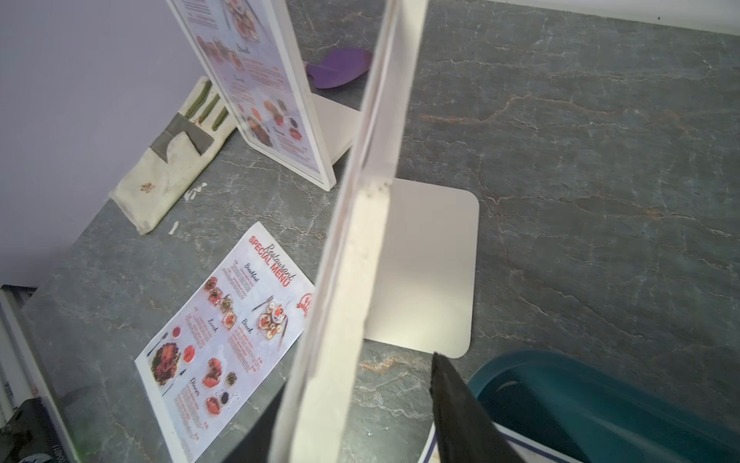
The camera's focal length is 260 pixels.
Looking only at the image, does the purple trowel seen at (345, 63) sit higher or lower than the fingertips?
The purple trowel seen at (345, 63) is higher in the image.
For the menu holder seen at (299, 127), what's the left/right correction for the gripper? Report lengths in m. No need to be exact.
0.07 m left, more or less.
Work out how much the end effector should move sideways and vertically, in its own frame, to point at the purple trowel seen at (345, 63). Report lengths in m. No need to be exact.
Move 0.04 m left and 0.12 m up.
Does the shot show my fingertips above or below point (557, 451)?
In the shot, the fingertips are above point (557, 451).
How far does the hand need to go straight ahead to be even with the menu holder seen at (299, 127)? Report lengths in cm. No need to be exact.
Close to 20 cm.
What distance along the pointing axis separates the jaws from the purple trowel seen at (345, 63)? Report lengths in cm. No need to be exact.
37 cm more.
